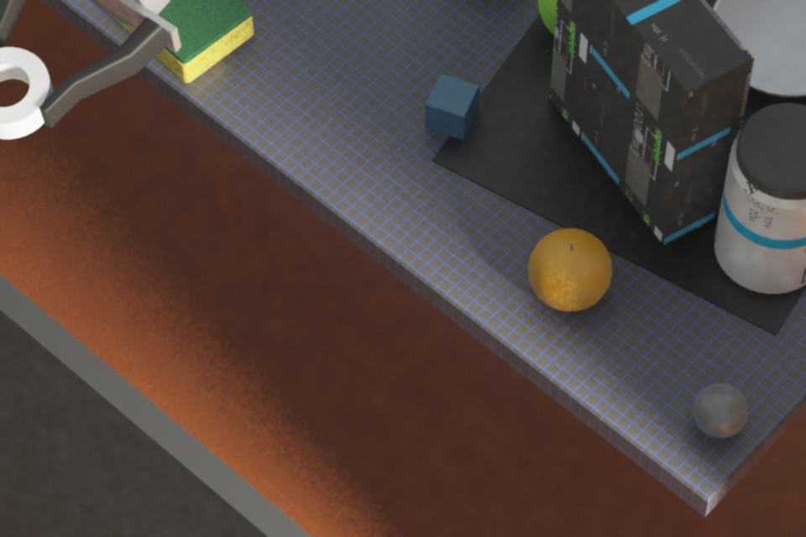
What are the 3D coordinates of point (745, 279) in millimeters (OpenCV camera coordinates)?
(262, 9, 1946)

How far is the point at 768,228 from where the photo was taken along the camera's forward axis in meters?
1.88

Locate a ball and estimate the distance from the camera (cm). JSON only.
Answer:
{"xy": [720, 410], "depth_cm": 186.4}

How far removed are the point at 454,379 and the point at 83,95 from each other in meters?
1.19

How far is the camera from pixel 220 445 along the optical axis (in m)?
2.73

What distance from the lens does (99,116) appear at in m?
2.96

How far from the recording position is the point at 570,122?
6.687 ft

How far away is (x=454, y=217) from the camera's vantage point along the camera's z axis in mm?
1999

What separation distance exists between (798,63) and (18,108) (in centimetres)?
72.6

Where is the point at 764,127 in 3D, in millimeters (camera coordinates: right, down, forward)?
(265, -104, 1863)

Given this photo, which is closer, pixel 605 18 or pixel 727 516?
pixel 605 18

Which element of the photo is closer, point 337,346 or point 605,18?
point 605,18

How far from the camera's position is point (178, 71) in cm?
206.2

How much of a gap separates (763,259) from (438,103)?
29.1 centimetres

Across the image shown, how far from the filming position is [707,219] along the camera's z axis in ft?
6.52

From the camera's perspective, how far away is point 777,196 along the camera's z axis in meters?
1.84

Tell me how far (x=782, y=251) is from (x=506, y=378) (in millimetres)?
902

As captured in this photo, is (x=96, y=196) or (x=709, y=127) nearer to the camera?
(x=709, y=127)
